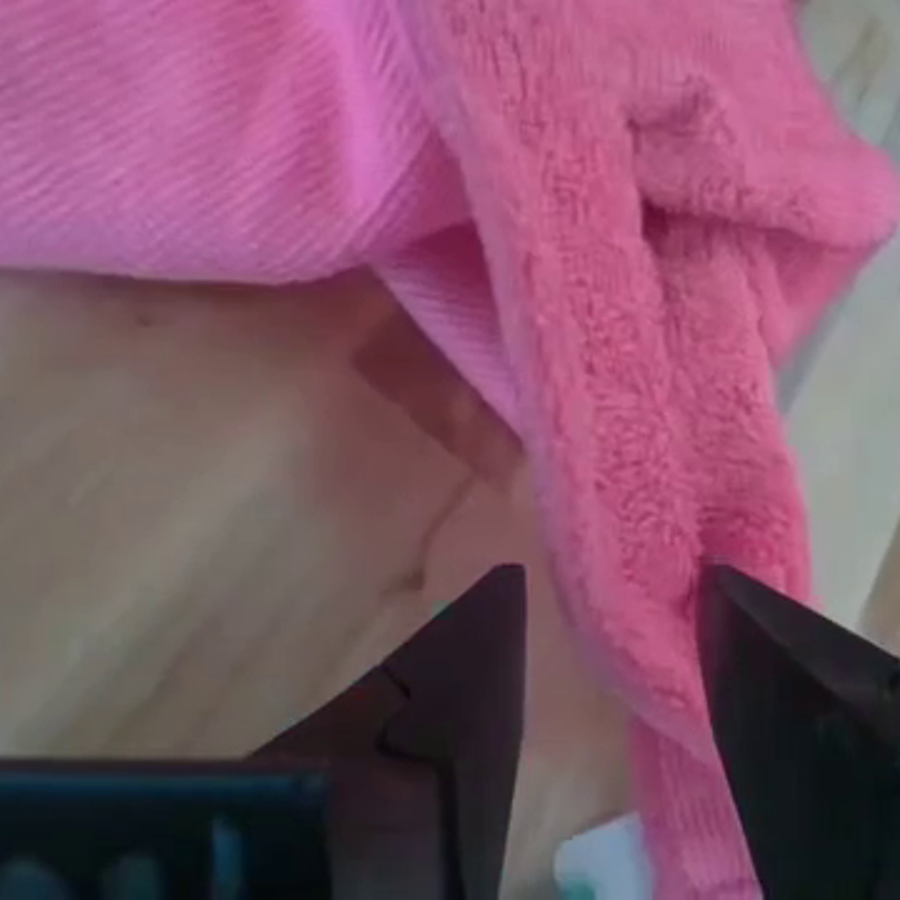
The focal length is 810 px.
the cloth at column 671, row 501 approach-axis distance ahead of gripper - 0.03 m
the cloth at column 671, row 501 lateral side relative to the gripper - Right
